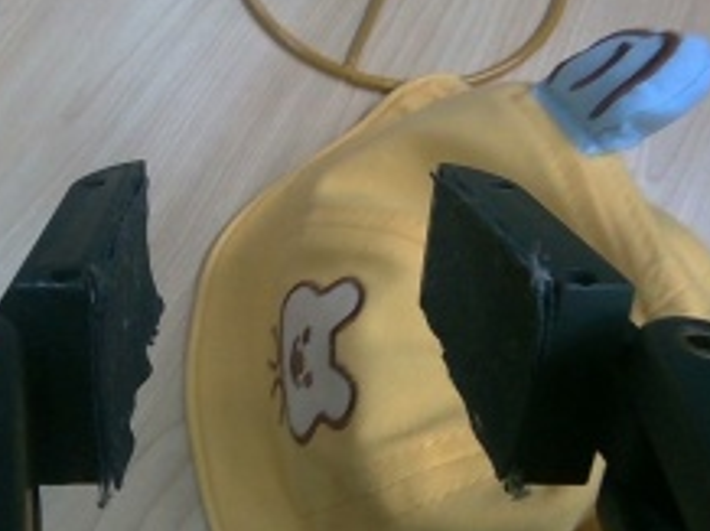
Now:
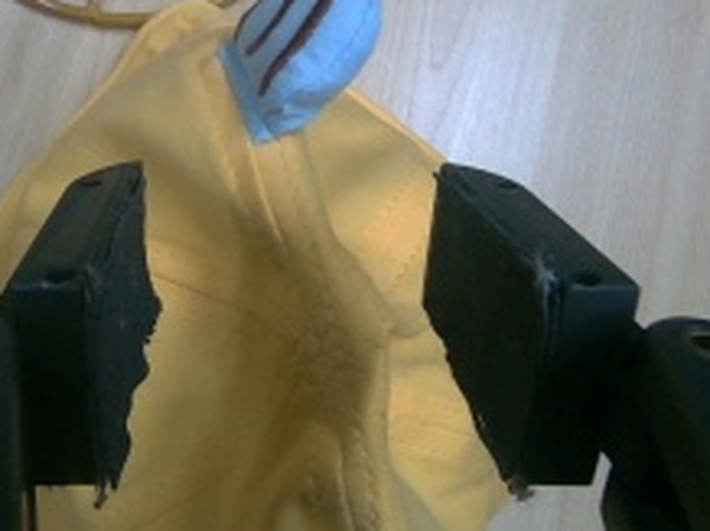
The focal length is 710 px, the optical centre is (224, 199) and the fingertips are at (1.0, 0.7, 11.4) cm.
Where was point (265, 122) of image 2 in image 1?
[595, 138]
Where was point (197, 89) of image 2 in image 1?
[514, 113]
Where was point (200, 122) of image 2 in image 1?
[524, 135]
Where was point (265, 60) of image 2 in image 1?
[602, 89]
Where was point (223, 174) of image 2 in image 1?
[550, 174]
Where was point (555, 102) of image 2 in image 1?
out of view
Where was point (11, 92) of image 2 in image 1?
[266, 122]
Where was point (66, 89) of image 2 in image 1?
[315, 128]
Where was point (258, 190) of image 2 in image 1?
[590, 189]
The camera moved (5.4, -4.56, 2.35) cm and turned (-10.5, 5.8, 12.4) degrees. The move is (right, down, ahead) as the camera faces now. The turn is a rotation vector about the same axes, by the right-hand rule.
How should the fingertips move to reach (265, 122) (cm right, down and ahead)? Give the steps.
Same point in image 1: (595, 138)
Lens distortion: small
Without the rotation = (595, 138) rotated by (10.5, -5.8, -12.4) degrees = (486, -62)
Disparity in x = 486 - 265 = 221 px
Pixels from centre = 486 - 224 = 262 px
Depth = (focal length * move right - pixels from centre * move ahead) / disparity = (710 * 5.4 - 262 * 2.35) / 221 = (3834 - 615.7) / 221 = 3218.3 / 221 = 14.6 cm
Right of the camera = (x - centre x) * depth / focal length = (265 - 224) * 14.6 / 710 = 0.8 cm
Down from the camera = (y - centre y) * depth / focal length = (122 - 199) * 14.6 / 710 = -1.6 cm
From the fingertips = (right, down, depth) - fingertips = (0.8, -1.6, 14.6) - (1.0, 0.7, 11.4) = (-0.2, -2.3, 3.2) cm
Is that point where the fingertips would close? no
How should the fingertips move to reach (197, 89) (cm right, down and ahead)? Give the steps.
Same point in image 1: (514, 113)
Lens distortion: small
Without the rotation = (514, 113) rotated by (10.5, -5.8, -12.4) degrees = (406, -72)
Disparity in x = 406 - 197 = 209 px
Pixels from centre = 406 - 224 = 182 px
Depth = (focal length * move right - pixels from centre * move ahead) / disparity = (710 * 5.4 - 182 * 2.35) / 209 = (3834 - 427.7) / 209 = 3406.3 / 209 = 16.3 cm
Right of the camera = (x - centre x) * depth / focal length = (197 - 224) * 16.3 / 710 = -0.6 cm
Down from the camera = (y - centre y) * depth / focal length = (89 - 199) * 16.3 / 710 = -2.5 cm
From the fingertips = (right, down, depth) - fingertips = (-0.6, -2.5, 16.3) - (1.0, 0.7, 11.4) = (-1.6, -3.2, 4.9) cm
Is that point where the fingertips would close? no
